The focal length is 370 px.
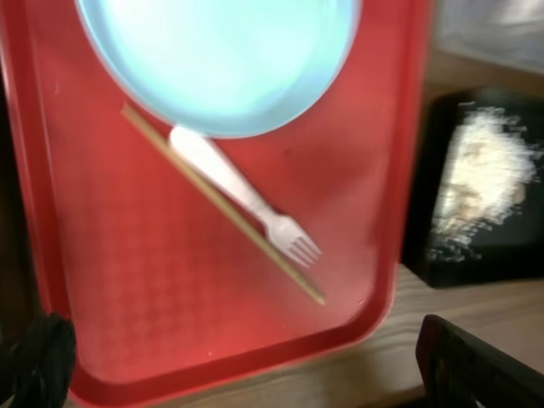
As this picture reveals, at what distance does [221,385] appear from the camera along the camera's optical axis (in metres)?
0.32

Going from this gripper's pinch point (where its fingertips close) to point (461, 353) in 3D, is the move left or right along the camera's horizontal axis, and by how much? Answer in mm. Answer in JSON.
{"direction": "right", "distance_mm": 47}

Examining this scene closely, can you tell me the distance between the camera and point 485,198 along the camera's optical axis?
1.311 ft

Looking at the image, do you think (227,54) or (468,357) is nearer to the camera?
(468,357)

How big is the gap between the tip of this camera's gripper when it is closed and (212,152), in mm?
182

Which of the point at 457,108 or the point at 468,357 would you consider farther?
the point at 457,108

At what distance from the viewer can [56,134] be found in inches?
8.57

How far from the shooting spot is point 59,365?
3.35 inches

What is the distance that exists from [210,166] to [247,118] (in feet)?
0.14

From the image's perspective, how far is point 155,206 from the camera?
256mm

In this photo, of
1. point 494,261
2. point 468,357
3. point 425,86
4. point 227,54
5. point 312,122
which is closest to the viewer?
point 468,357

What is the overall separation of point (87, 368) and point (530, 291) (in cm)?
52.3

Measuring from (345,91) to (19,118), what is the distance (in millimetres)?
229

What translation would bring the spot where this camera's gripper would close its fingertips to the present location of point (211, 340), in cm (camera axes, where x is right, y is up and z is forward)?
(-4.3, -8.0, 20.9)

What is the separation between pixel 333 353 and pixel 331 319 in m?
0.04

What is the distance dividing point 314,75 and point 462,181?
204 mm

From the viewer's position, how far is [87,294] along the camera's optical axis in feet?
0.82

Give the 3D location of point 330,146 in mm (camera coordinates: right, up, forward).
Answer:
(47, 47, 306)

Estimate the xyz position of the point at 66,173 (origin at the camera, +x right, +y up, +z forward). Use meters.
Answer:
(-0.132, 0.019, 0.226)

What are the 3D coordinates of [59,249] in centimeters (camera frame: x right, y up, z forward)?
(-14.2, -3.1, 23.5)

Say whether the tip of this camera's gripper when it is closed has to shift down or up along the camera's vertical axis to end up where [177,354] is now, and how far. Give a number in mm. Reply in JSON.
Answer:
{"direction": "down", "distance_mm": 88}

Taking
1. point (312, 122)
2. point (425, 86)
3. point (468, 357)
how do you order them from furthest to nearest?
point (425, 86)
point (312, 122)
point (468, 357)

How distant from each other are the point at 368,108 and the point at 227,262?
0.568 ft

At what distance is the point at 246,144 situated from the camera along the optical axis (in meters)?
0.27

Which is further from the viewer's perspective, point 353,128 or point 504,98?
point 504,98

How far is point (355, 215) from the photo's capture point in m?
0.34

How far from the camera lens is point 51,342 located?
0.08 metres
